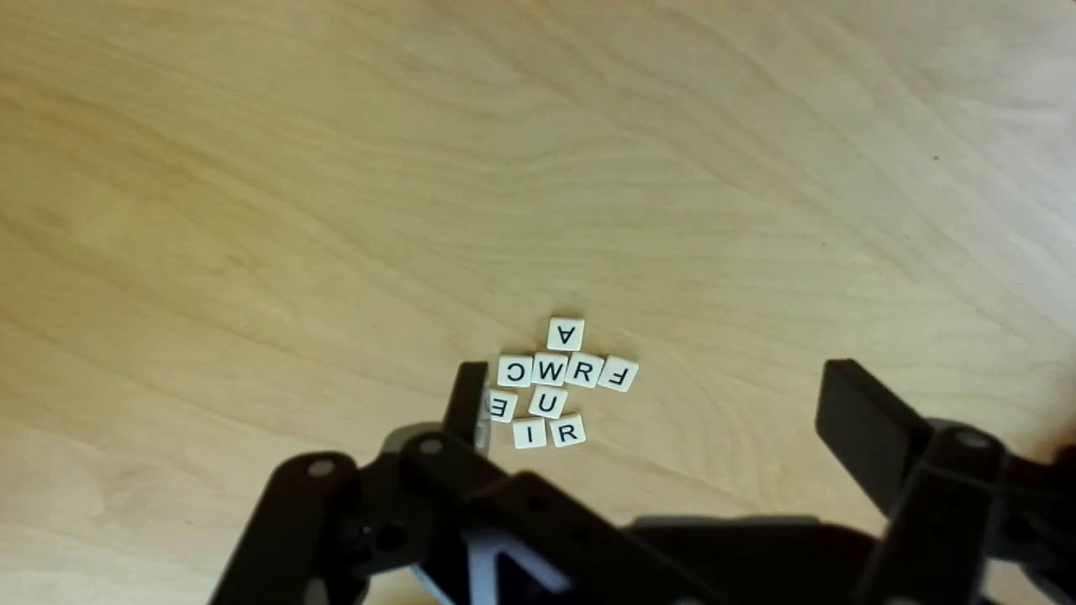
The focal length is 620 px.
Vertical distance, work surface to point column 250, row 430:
0.00 m
